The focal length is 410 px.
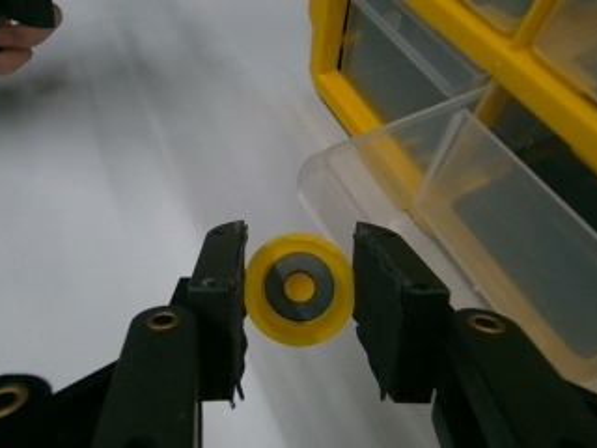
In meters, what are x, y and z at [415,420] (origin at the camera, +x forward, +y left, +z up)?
(0.206, -0.057, -0.097)

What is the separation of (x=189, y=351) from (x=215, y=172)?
23.2cm

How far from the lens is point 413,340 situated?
71 mm

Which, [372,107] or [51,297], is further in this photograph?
[372,107]

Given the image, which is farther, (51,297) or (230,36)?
(230,36)

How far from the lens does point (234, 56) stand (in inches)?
13.52

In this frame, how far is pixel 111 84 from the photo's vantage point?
320 mm

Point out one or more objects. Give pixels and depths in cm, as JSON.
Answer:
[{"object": "drawer", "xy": [461, 215], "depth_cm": 20.9}]

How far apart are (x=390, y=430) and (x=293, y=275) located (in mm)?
153

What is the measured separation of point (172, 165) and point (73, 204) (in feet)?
0.235

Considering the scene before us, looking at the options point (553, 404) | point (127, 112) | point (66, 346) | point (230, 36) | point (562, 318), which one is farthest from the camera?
point (230, 36)

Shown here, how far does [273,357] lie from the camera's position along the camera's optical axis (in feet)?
0.713

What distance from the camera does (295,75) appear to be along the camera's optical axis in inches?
13.16

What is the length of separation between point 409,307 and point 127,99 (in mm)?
310

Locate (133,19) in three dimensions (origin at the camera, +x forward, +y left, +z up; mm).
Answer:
(366, 155, 192)

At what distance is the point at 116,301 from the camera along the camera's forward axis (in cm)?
22.8

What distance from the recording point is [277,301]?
88 mm

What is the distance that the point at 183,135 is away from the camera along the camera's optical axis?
296mm
